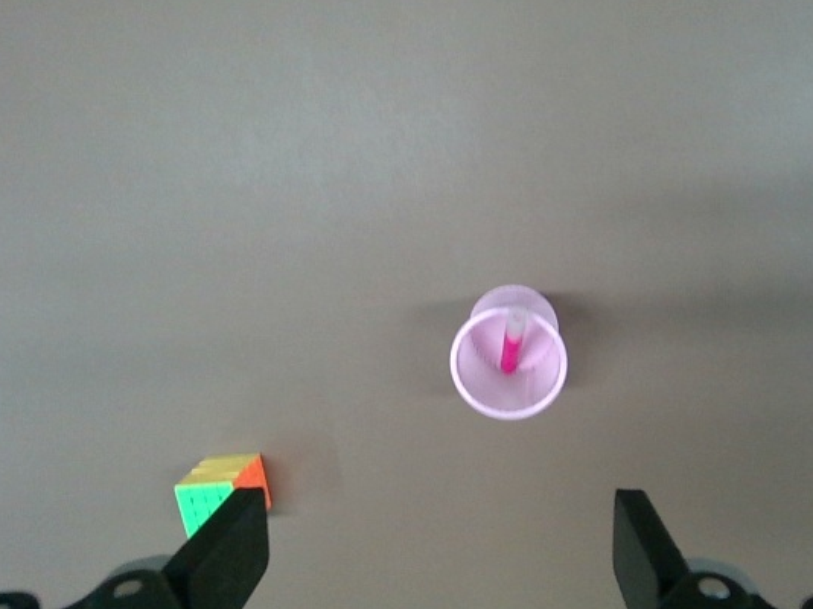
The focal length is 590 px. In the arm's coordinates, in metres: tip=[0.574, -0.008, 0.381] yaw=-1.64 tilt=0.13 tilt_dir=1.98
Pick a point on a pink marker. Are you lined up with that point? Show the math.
Pink marker: pixel (510, 344)
Spot straight below the gripper: (509, 327)
Gap right in the picture ≈ -0.002 m
Gap up in the picture ≈ -0.019 m
Picture right, in the arm's axes = (cos(yaw), sin(yaw)) = (cos(-1.64), sin(-1.64)) = (-0.069, -0.998)
Picture up, in the arm's axes = (-sin(yaw), cos(yaw)) = (0.998, -0.069)
Move = gap right × picture right + gap up × picture up = -0.002 × (-0.069, -0.998) + (-0.019) × (0.998, -0.069) = (-0.019, 0.003) m
New position = tip + move = (0.574, -0.008) + (-0.019, 0.003) = (0.555, -0.005) m
Distance to move = √((-0.019)² + 0.003²) = 0.019 m
Lined up (within 0.02 m)? 0.019 < 0.02, so yes
